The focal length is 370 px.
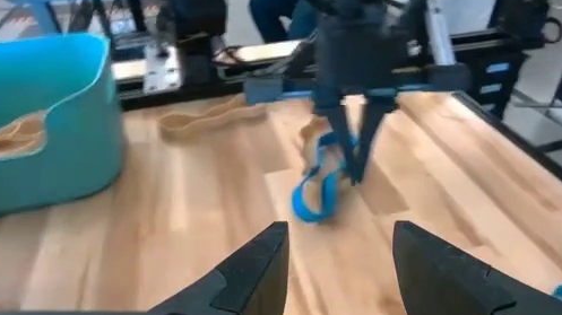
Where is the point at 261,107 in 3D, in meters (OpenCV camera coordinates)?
(-0.027, -0.072, 0.541)

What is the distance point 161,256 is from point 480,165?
359 mm

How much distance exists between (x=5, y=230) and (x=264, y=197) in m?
0.254

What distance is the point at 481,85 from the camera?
2.194 ft

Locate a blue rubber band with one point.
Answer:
[319,190]

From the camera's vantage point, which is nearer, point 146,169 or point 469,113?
point 146,169

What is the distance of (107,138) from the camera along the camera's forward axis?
0.399 metres

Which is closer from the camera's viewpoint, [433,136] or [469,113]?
[433,136]

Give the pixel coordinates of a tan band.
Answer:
[208, 116]

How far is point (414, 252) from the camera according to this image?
3.37 inches

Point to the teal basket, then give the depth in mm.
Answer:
(26,128), 426 mm

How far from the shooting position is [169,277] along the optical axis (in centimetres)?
32.0

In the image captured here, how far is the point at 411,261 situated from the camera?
0.087 meters

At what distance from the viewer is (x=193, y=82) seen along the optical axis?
0.566m

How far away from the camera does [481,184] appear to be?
0.385m

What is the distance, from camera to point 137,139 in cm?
49.5

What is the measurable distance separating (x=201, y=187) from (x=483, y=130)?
36.7 cm

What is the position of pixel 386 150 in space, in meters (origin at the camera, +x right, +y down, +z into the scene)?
(0.130, -0.008, 0.444)

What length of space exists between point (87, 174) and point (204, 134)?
0.150 metres

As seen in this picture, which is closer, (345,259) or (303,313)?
(303,313)
